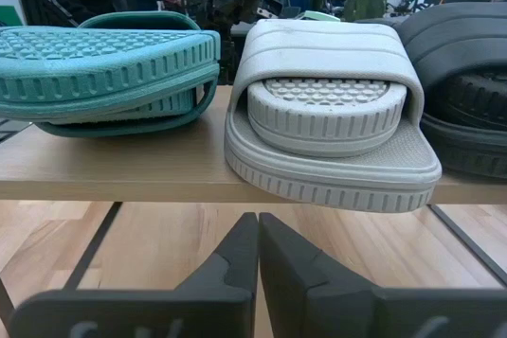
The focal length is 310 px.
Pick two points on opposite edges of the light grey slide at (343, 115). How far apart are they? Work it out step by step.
Actual span ≈ 9.6 cm
Edge pixels: (228, 109), (419, 120)
Span in the image = √((419 - 228)² + (120 - 109)²) = 191 px
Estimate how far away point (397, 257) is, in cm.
30.8
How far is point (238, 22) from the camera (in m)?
0.543
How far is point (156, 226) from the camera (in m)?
0.358
